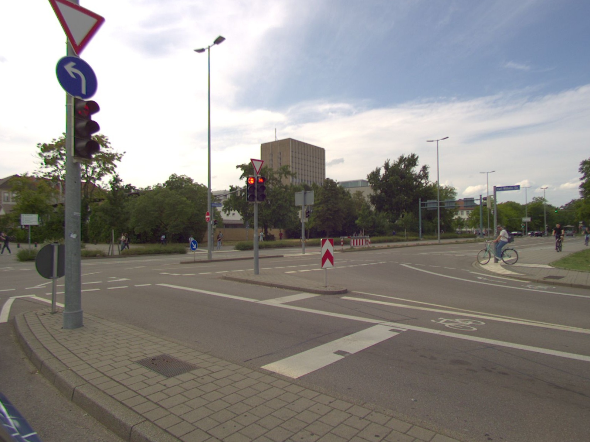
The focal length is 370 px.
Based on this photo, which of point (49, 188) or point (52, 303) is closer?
point (52, 303)

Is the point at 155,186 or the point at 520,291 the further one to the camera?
the point at 155,186

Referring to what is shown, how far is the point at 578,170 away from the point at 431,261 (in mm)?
57252

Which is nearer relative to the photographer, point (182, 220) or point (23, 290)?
point (23, 290)

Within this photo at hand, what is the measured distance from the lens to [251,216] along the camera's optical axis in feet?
182

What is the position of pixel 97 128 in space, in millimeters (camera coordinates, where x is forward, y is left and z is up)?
(5088, 2738, 1249)

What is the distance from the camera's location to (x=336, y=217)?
67333 mm

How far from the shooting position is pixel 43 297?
858 centimetres

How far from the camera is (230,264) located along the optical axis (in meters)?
18.7

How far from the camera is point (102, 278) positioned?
12.8 meters

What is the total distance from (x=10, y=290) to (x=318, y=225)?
58.5 meters

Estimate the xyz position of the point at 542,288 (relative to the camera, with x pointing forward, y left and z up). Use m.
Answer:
(10.94, -7.31, -1.94)

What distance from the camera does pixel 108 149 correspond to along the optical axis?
2160 inches

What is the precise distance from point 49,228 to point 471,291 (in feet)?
201

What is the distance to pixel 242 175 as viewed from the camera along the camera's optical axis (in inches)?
2079

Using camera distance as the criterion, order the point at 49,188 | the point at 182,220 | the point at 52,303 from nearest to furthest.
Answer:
the point at 52,303 < the point at 182,220 < the point at 49,188

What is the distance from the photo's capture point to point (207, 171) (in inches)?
837

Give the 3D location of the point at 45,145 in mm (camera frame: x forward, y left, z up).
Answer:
(51499, 35047, 10355)

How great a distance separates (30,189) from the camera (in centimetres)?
6025

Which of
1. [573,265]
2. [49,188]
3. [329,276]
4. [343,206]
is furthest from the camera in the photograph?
[343,206]

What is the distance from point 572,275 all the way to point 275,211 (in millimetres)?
39222

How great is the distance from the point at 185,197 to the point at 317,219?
107ft

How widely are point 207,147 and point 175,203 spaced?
1847 cm
